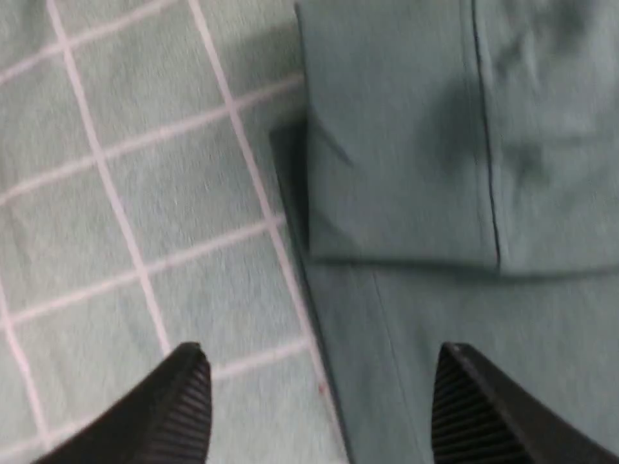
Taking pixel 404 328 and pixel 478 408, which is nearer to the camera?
pixel 478 408

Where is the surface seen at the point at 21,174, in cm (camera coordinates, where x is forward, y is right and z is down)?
(19.5, -9.6, -1.9)

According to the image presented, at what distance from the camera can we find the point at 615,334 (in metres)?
0.172

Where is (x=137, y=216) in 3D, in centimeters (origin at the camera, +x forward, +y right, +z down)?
(19.1, -5.6, -0.5)

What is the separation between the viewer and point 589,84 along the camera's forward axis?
171mm

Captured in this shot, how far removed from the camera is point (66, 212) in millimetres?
193

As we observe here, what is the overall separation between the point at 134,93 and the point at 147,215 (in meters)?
0.040

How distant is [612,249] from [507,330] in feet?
0.126

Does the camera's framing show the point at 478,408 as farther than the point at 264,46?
No

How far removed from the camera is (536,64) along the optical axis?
0.171 meters

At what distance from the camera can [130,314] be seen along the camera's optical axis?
0.190 metres

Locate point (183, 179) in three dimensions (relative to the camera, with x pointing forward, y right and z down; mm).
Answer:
(190, -41, -17)

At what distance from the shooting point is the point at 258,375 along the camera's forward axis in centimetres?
18.4

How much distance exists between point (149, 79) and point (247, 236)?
6.1 cm

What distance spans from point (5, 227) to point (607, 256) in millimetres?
190

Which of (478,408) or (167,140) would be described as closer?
(478,408)

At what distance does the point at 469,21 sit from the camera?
0.571 feet

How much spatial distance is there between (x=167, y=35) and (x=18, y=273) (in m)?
0.093

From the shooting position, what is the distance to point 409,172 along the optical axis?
17.6 cm

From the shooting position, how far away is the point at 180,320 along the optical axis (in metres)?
0.188

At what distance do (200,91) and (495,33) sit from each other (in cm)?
9.3
